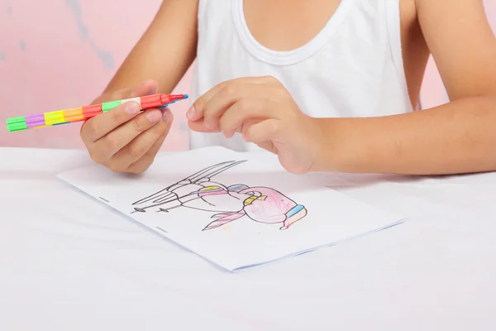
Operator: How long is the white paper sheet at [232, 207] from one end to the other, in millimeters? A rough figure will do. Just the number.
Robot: 289
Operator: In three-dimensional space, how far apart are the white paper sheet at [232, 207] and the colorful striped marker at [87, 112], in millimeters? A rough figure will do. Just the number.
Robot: 166
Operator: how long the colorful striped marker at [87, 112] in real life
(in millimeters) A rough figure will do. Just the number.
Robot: 160
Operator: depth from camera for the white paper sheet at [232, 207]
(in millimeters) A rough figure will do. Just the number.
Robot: 756
